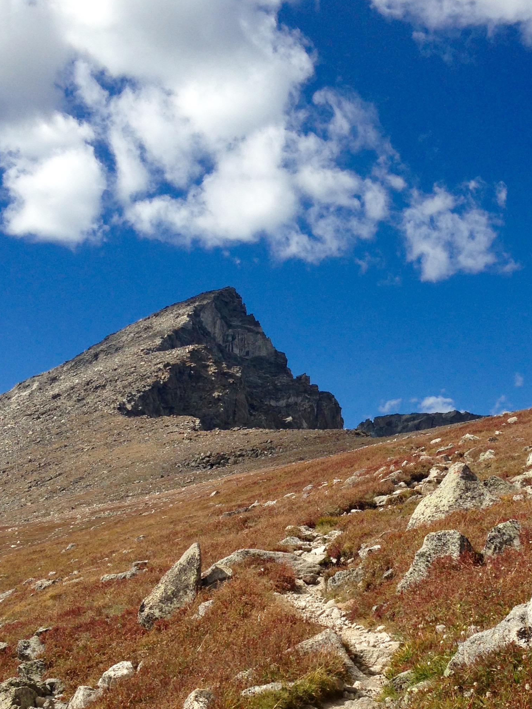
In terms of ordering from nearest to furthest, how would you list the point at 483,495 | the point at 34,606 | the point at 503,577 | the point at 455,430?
the point at 503,577 → the point at 483,495 → the point at 34,606 → the point at 455,430

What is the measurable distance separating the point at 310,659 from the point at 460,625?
3107mm

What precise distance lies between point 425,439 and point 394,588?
43.5 m

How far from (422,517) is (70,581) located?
2189cm

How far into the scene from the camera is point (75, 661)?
61.1 feet

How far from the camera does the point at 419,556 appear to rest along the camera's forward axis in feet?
46.1

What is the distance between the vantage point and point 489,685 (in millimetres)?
6795

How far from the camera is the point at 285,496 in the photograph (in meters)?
41.0

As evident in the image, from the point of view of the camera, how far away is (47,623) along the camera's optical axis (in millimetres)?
23454

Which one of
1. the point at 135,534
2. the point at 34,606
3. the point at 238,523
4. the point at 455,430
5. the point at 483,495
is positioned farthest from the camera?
the point at 455,430

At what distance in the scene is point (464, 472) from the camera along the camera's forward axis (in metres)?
19.9

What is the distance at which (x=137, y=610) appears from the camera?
67.9 feet

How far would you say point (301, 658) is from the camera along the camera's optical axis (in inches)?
438

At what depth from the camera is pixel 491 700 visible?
6269 millimetres

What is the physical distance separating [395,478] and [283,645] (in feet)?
64.3

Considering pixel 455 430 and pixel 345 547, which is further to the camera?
pixel 455 430

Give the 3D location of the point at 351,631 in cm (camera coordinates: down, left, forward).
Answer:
(659, -201, 1319)

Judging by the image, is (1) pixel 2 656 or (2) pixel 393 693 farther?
(1) pixel 2 656

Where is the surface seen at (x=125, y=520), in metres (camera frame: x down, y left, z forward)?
(17.44, 14.38, 61.48)

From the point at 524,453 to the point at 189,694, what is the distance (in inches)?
1100

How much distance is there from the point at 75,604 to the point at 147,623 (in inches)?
327

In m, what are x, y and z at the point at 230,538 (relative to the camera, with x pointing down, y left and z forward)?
(8.52, 1.60, 26.64)

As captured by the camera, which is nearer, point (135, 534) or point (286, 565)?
point (286, 565)
